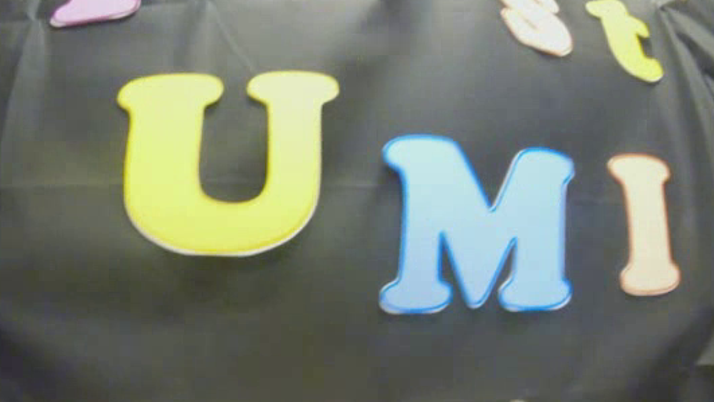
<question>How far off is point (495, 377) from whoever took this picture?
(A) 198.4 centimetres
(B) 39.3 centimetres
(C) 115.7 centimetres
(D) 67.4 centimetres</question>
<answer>D</answer>
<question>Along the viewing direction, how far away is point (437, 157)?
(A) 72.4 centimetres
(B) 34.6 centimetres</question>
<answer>A</answer>
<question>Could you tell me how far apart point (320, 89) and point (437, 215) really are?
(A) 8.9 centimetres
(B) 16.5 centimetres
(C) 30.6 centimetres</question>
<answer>C</answer>
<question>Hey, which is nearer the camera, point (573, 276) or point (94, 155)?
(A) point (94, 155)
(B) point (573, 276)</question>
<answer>A</answer>
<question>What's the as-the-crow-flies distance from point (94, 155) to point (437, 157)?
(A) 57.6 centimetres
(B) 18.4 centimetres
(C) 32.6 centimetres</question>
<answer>A</answer>
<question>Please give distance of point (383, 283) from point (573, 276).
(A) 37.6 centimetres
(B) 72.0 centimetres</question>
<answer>A</answer>
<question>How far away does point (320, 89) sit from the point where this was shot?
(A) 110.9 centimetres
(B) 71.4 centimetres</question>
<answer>B</answer>
